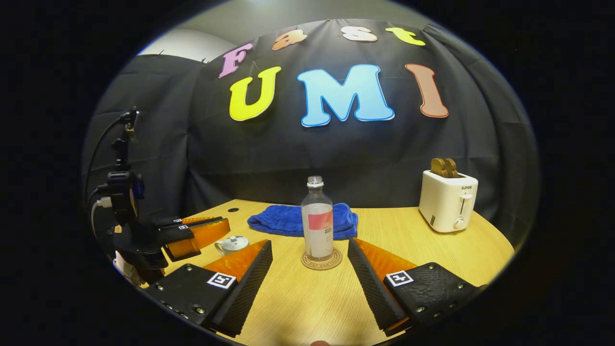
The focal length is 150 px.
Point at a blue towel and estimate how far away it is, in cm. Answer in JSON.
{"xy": [278, 220], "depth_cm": 47.7}
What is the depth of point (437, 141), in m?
0.432
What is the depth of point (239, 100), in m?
0.692
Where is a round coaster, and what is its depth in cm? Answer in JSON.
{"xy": [329, 263], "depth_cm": 28.0}
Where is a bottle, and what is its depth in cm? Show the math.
Location: (317, 205)
Opposite edges: (302, 219), (332, 217)
Apparent size = √((332 − 302)² + (219 − 217)²) = 30 px
Physical size ≈ 5.7 cm
Distance from the camera = focal length × physical size ÷ apparent size = 150 × 5.7 ÷ 30 = 28.5 cm
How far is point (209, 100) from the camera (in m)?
0.736
